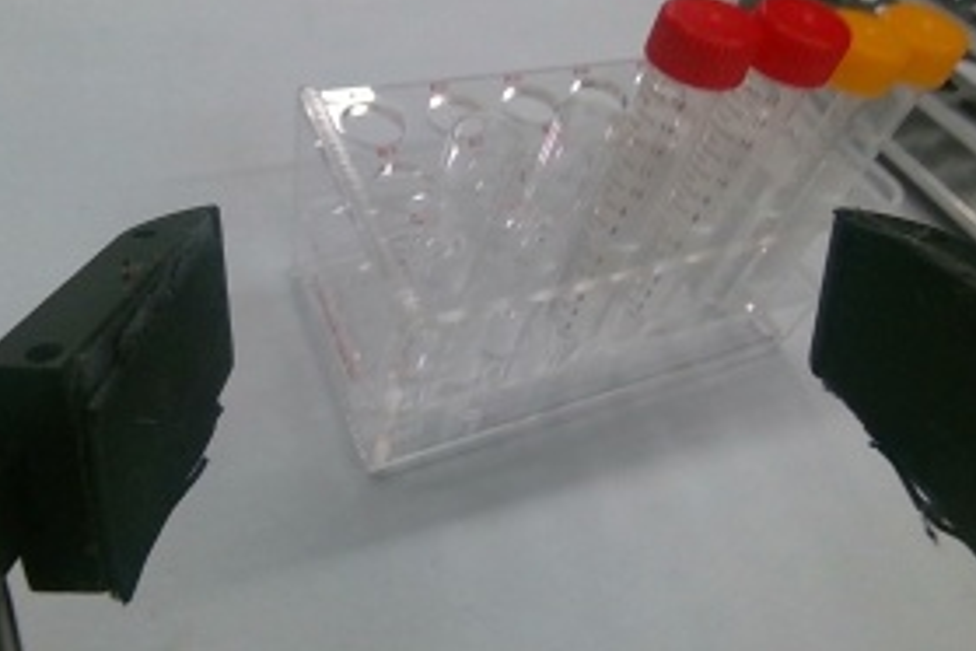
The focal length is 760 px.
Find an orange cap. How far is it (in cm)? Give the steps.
Location: (935, 36)
Edges: (916, 5), (941, 81)
Span in the image = √((941 - 916)² + (81 - 5)²) = 80 px
Physical span ≈ 2.0 cm
Distance from the camera = focal length · physical span / span in the image = 760 · 2.0 / 80 = 19.0 cm
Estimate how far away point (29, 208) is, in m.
0.253
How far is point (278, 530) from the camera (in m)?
0.195
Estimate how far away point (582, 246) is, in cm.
18.4
